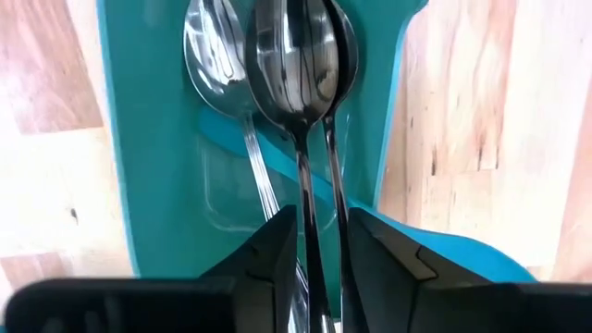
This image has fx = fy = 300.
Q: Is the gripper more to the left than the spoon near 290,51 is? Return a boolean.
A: false
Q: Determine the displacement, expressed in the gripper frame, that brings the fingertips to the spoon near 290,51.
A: 1.3 cm left, 5.7 cm up, 2.9 cm forward
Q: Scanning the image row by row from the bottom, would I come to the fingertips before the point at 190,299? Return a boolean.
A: false
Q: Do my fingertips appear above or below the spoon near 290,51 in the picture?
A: below
